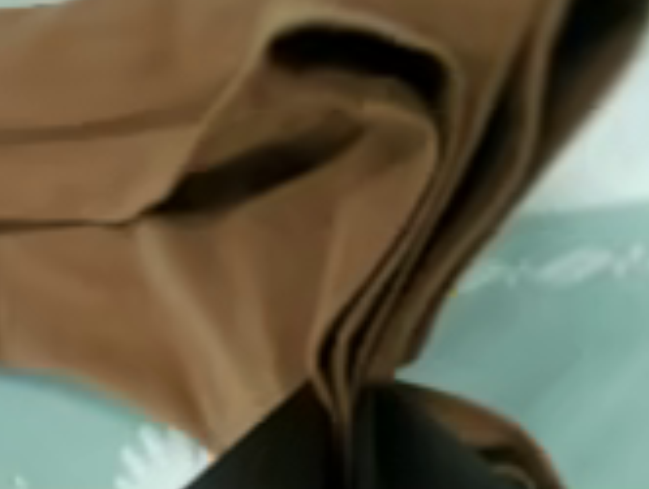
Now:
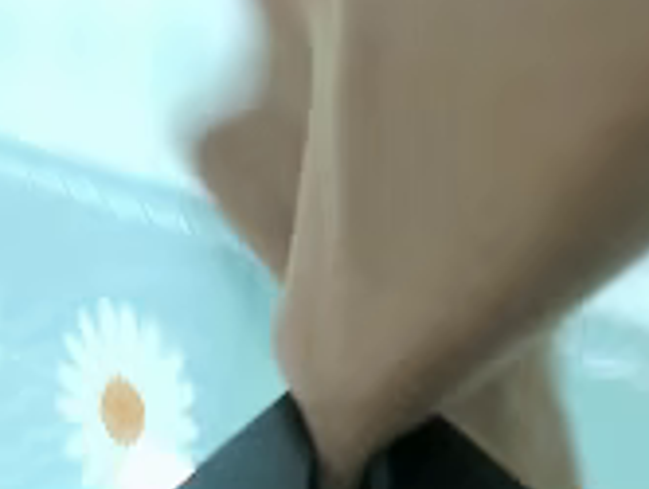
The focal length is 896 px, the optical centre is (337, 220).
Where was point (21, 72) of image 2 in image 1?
out of view
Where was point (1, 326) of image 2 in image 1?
out of view
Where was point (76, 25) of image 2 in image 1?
out of view
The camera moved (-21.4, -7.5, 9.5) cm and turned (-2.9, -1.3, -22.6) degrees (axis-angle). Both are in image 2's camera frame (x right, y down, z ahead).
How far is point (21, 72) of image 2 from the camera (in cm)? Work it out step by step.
Match in image 1: out of view, so can't triangulate
Depth by eye: about 55.7 cm
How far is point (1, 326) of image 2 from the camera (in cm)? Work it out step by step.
Match in image 1: out of view, so can't triangulate
Depth by eye: about 60.0 cm
